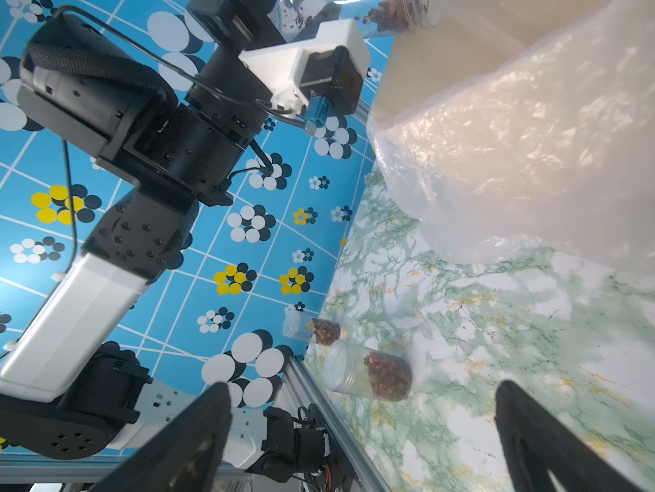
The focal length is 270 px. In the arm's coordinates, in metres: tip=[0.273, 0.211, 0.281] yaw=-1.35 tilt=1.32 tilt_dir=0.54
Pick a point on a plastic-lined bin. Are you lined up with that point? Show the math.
Plastic-lined bin: at (543, 148)
Going straight down, the gripper lands at: (614, 454)
Gap right in the picture: about 0.081 m (measured parallel to the ground, though from here the point appears left of the landing spot)
Gap up in the picture: about 0.072 m
Picture right, in the arm's axes = (cos(yaw), sin(yaw)) = (cos(-1.35), sin(-1.35)) = (0.219, -0.976)
Picture up, in the arm's axes = (-sin(yaw), cos(yaw)) = (0.976, 0.219)
Move = gap right * picture right + gap up * picture up = 0.081 * (0.219, -0.976) + 0.072 * (0.976, 0.219) = (0.088, -0.063) m
Target = tip + move = (0.273, 0.211) + (0.088, -0.063) = (0.361, 0.148) m
Distance to move = sqrt(0.088^2 + (-0.063)^2) = 0.108 m
Lined up (within 0.02 m)? 0.108 >= 0.02, so no
